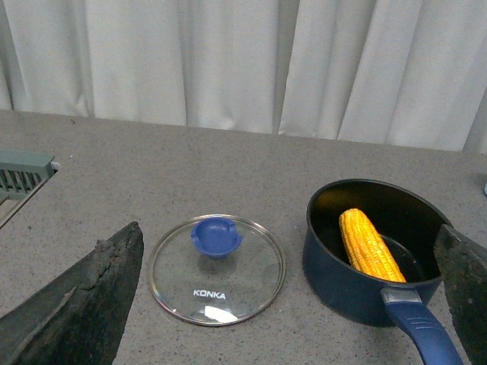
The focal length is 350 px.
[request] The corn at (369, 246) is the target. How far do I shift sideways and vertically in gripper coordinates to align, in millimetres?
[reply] 122mm to the right, then 207mm down
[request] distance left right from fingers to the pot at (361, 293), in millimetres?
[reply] 98mm to the right
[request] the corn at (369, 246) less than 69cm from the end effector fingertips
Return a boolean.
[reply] True
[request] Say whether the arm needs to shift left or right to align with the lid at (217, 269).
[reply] Left
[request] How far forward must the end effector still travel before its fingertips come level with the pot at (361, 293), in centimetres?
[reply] 16.4cm
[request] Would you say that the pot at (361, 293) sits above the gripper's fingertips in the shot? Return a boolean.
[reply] False
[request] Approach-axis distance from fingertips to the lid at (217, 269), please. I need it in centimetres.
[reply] 23.4cm
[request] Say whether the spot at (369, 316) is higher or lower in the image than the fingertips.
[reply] Lower
